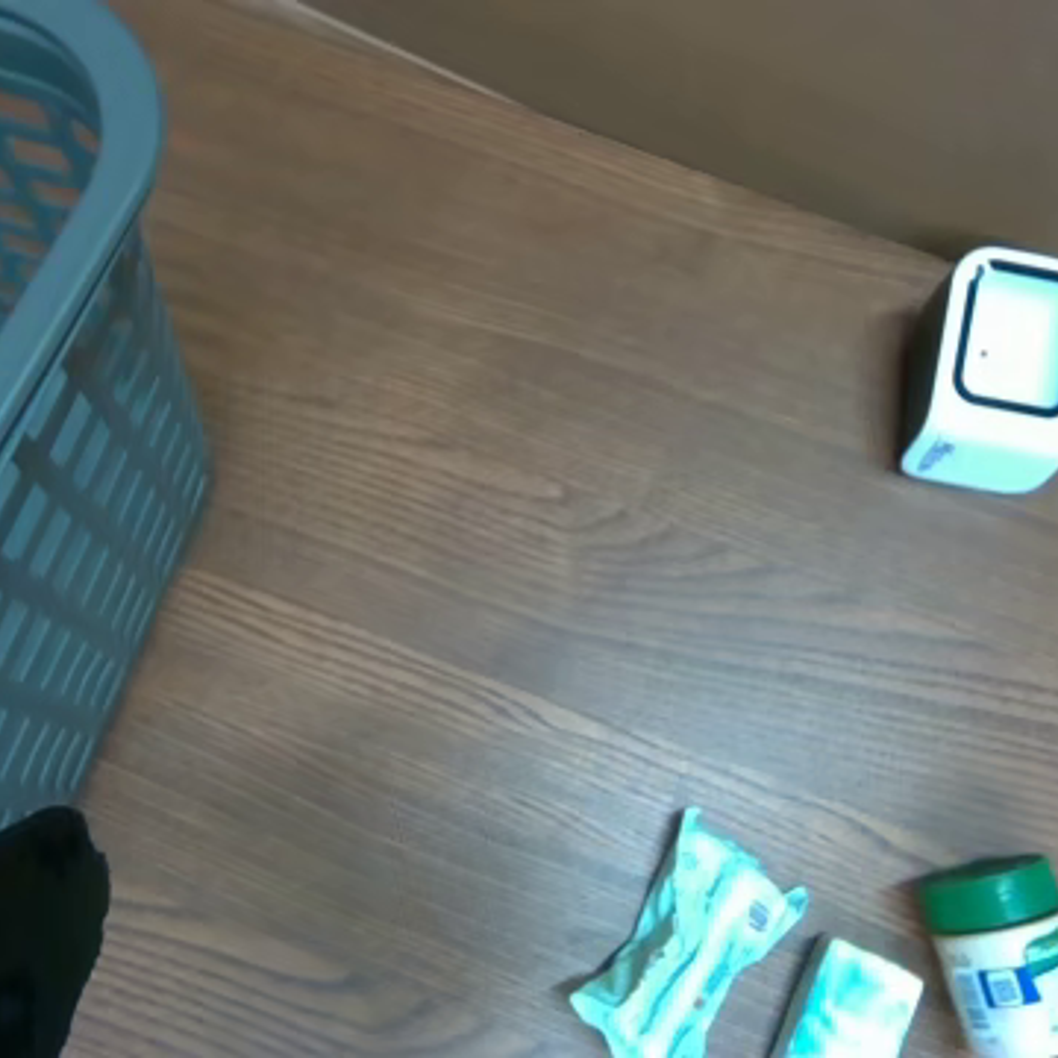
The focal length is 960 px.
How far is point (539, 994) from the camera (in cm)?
48.3
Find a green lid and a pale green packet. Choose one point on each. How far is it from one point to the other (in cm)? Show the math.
Green lid: pixel (980, 897), depth: about 46.1 cm
Pale green packet: pixel (718, 915), depth: about 47.7 cm
Gap in the image plane: about 12.6 cm
Depth gap = 47.7 - 46.1 = 1.6 cm
Straight-line distance = sqrt(gap in the image plane^2 + depth gap^2) = sqrt(12.6^2 + 1.6^2) = 12.7 cm
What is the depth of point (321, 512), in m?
0.550
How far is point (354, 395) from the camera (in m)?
0.576
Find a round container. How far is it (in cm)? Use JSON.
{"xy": [1021, 974], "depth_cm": 44.5}
